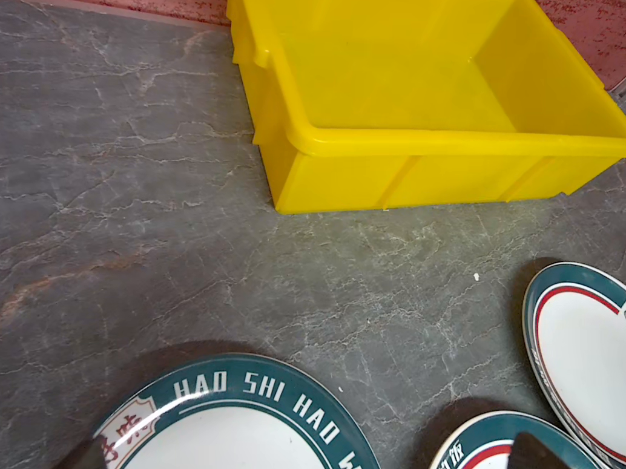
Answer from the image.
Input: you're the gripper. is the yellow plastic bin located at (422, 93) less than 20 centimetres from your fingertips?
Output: No
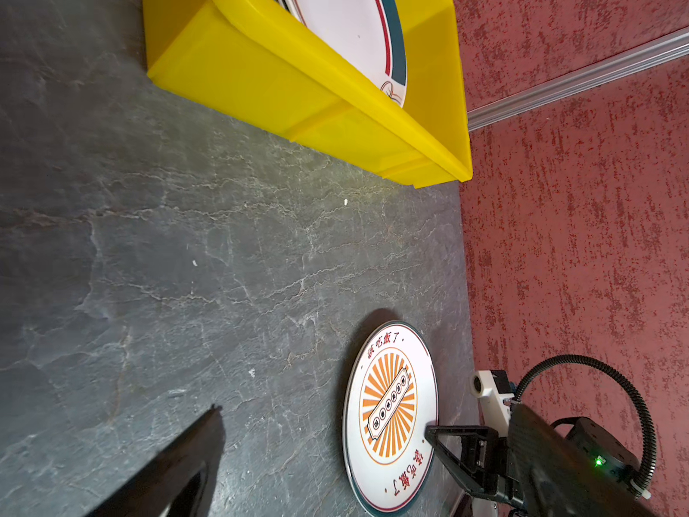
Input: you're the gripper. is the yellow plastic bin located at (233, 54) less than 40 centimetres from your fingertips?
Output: Yes
